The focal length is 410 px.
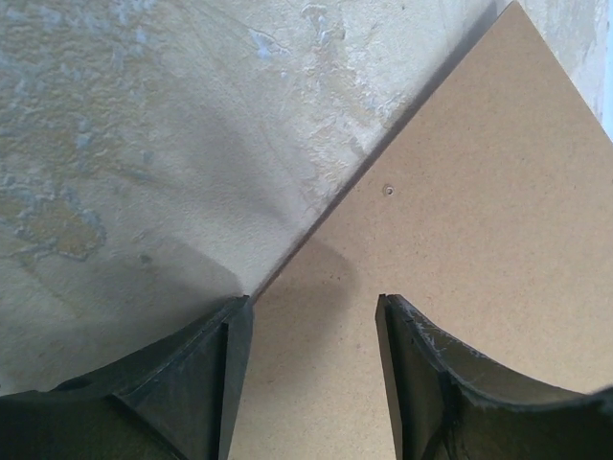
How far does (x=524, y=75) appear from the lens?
0.662 feet

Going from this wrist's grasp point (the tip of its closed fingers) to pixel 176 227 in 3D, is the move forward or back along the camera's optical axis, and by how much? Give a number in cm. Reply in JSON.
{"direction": "back", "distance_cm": 2.6}

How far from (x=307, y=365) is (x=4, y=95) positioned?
5.50 inches

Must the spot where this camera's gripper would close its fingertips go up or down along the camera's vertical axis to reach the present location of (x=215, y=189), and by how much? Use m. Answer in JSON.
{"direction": "up", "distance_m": 0.039}

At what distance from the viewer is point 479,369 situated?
0.078 meters

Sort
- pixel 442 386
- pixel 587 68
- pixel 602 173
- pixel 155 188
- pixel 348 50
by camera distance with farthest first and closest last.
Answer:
pixel 587 68
pixel 602 173
pixel 348 50
pixel 155 188
pixel 442 386

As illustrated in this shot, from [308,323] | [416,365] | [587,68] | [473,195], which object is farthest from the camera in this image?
[587,68]

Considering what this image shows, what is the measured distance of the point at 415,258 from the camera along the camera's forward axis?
7.59 inches

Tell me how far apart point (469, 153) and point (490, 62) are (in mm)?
44

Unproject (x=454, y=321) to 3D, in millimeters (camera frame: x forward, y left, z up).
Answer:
(211, -78, -48)

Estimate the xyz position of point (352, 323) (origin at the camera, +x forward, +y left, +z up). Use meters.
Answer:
(0.184, -0.021, -0.042)

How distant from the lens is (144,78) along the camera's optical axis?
0.336ft

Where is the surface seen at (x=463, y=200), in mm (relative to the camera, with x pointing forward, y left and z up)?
(200, -78, 15)

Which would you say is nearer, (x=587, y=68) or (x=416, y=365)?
(x=416, y=365)

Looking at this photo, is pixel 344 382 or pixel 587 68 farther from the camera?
pixel 587 68

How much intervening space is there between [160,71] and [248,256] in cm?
6.5

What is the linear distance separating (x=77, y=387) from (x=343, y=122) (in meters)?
0.118

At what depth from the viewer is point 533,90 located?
20.7 cm

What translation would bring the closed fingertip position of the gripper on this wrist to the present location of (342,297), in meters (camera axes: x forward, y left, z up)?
(0.029, -0.012, -0.003)

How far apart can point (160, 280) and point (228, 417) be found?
0.044m

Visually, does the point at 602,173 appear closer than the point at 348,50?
No

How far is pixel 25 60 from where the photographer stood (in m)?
0.086

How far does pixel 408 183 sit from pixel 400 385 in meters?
0.096

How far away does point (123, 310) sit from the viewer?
12.0 centimetres

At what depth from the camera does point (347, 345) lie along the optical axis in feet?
0.611

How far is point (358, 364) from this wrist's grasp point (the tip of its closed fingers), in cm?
6.1

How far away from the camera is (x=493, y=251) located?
0.216 m
